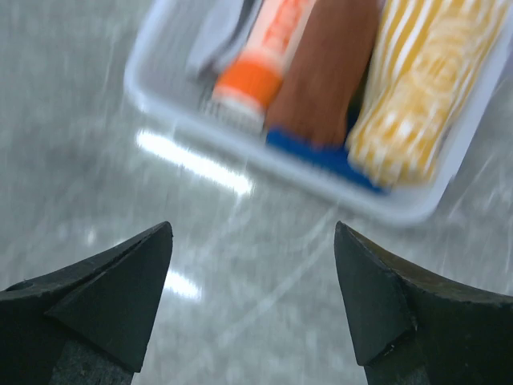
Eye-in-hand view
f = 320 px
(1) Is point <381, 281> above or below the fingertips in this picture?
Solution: In the picture, point <381, 281> is below the fingertips.
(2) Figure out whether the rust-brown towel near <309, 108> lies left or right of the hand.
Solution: Confirmed: right.
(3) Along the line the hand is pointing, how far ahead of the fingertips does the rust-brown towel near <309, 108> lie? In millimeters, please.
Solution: Roughly 171 mm.
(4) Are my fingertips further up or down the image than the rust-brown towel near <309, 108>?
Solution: The fingertips are further down in the image.
